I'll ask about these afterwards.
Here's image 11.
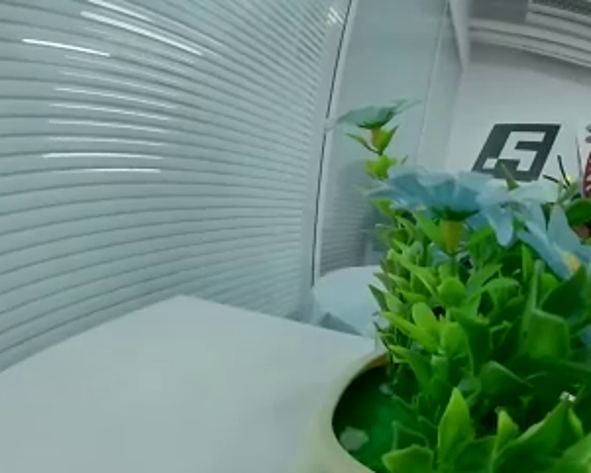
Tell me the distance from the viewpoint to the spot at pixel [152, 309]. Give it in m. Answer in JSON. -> {"estimate_m": 0.46}
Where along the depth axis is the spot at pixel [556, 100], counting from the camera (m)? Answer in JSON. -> {"estimate_m": 2.19}
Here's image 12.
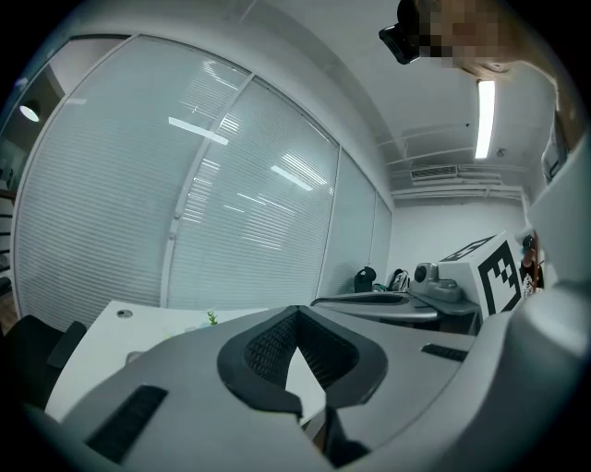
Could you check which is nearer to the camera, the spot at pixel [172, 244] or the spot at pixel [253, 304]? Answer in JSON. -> {"estimate": "spot at pixel [172, 244]"}
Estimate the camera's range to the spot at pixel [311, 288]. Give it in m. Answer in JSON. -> {"estimate_m": 1.16}
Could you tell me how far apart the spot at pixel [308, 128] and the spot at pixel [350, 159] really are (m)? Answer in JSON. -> {"estimate_m": 0.70}
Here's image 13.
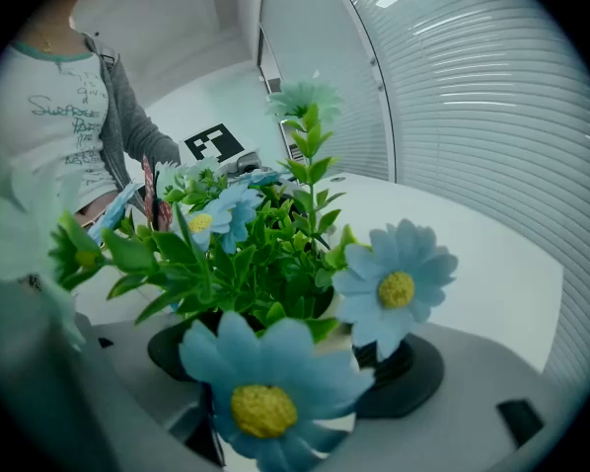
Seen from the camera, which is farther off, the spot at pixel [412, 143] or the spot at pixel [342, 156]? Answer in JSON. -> {"estimate": "spot at pixel [342, 156]"}
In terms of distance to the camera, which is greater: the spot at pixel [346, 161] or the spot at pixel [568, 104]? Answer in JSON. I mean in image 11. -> {"estimate": "spot at pixel [568, 104]"}
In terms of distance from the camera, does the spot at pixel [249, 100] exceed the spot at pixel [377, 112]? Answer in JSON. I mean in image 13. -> {"estimate": true}
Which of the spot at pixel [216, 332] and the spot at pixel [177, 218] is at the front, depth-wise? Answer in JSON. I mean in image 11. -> {"estimate": "spot at pixel [216, 332]"}
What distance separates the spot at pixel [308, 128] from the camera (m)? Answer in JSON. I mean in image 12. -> {"estimate_m": 1.08}
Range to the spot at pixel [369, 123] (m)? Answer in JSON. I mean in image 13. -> {"estimate_m": 0.50}
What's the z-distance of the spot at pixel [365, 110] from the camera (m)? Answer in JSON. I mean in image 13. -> {"estimate_m": 0.48}
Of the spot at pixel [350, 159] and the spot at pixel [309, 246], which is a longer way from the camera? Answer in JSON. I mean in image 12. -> {"estimate": "spot at pixel [350, 159]"}
